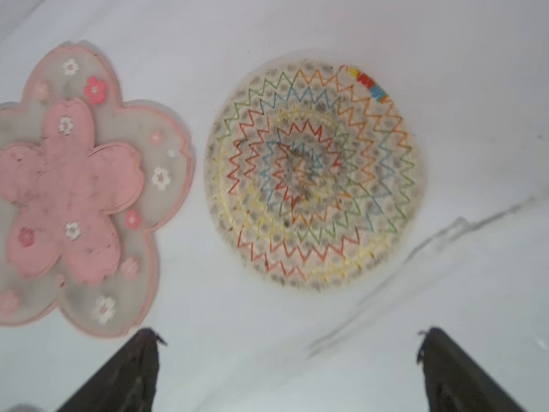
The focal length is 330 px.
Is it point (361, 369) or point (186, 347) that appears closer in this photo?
point (361, 369)

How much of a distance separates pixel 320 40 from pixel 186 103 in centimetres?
7.7

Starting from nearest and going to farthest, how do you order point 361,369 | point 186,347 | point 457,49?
point 457,49, point 361,369, point 186,347

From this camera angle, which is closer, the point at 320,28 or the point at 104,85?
the point at 320,28

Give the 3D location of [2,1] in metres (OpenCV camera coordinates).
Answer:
(-0.169, -0.120, 0.196)

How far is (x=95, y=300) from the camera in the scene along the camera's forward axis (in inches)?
7.57

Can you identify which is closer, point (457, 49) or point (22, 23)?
point (457, 49)

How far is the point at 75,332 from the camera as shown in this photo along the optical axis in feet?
0.651

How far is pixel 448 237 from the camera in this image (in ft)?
0.487

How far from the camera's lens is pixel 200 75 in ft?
0.557

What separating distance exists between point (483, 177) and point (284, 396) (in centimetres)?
13.5

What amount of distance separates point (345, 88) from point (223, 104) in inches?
2.51

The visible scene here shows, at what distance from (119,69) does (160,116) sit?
3.7cm

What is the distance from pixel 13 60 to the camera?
7.74 inches

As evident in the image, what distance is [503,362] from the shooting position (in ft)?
0.484

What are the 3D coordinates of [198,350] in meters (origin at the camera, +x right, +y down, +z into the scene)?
(-0.039, 0.068, 0.182)

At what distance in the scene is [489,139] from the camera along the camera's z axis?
0.461 feet

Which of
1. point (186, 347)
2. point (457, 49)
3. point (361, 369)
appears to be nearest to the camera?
point (457, 49)

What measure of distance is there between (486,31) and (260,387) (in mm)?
191

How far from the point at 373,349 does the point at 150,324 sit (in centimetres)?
11.5

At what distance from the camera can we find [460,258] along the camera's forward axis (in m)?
0.148

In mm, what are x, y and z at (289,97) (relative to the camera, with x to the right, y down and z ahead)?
(8, -51, 156)

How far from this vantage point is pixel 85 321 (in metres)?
0.195
